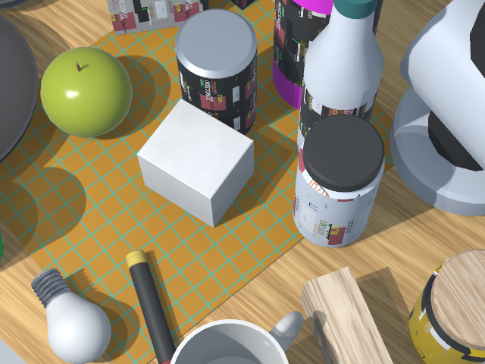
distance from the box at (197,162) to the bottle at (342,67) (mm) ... 151
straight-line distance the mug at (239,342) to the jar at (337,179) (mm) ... 147
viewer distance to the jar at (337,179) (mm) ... 633
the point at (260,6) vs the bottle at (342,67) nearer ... bottle at (342,67)
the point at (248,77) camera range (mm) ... 706
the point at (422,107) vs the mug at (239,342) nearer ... mug at (239,342)
